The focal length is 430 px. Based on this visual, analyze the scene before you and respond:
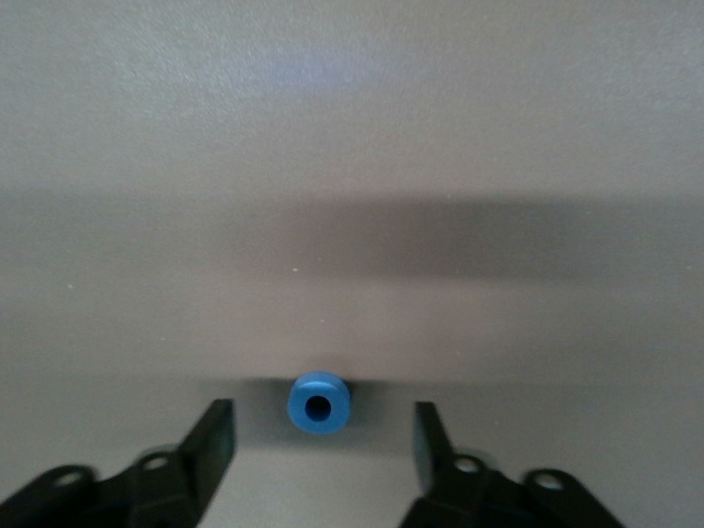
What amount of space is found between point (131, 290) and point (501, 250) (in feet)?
0.471

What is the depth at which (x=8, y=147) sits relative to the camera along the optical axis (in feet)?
0.506

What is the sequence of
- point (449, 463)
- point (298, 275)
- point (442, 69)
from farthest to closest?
point (298, 275) > point (442, 69) > point (449, 463)

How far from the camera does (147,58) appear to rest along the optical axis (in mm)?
144

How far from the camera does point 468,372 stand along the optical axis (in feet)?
0.561

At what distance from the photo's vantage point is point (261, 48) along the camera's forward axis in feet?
0.467

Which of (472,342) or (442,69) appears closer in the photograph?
(442,69)

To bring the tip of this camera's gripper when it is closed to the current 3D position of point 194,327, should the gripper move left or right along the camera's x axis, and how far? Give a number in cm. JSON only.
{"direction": "left", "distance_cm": 5.4}

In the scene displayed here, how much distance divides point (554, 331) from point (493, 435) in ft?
0.169

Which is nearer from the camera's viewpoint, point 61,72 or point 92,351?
point 61,72

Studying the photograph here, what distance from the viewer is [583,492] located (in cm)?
10.0

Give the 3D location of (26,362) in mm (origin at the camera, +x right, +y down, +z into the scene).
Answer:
(-138, 41, 178)

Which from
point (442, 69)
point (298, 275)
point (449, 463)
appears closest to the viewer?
point (449, 463)

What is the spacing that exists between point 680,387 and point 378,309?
12.5 cm

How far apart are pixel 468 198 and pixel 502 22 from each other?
0.058m

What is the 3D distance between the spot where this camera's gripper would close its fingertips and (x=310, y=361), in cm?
2.4

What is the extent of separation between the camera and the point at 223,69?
0.144 metres

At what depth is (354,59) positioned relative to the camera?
0.142 metres

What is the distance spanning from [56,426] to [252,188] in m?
0.140

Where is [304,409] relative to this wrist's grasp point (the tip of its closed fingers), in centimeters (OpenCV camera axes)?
(-0.9, -0.3, 0.5)

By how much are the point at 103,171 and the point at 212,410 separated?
9.6cm

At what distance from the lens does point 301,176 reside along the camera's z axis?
15.3 cm

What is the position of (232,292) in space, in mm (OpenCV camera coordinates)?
(-48, 10, 166)

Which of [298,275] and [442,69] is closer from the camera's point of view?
[442,69]

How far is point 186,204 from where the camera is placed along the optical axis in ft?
0.516

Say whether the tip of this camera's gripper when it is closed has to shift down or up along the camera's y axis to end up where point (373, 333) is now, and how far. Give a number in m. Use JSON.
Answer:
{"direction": "up", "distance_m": 0.033}

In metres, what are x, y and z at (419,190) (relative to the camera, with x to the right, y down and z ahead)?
(0.023, -0.027, 0.153)
